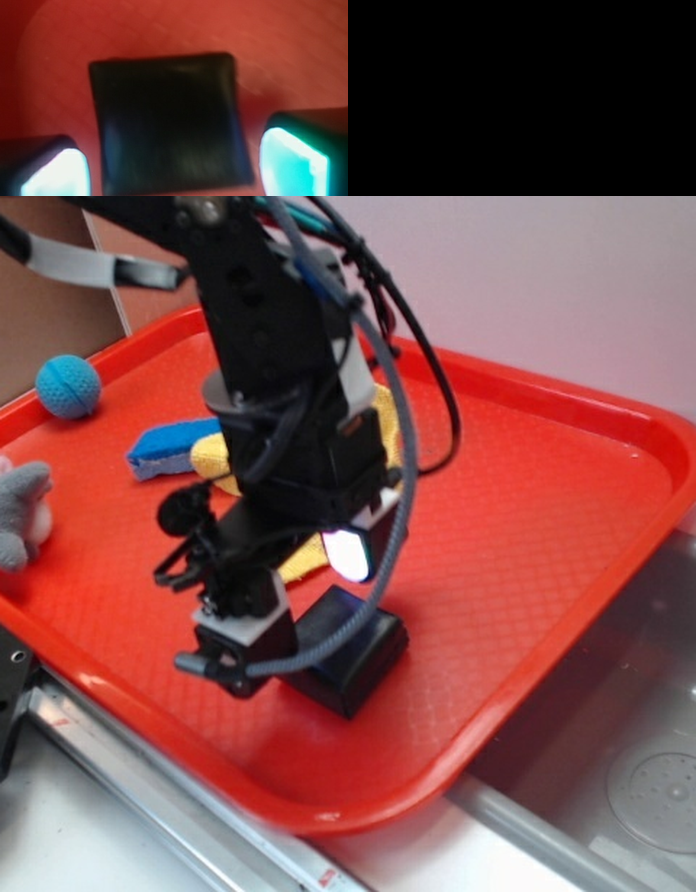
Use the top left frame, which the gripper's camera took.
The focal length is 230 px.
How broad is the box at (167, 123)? 4.0cm.
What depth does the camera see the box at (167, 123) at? 6.6cm.
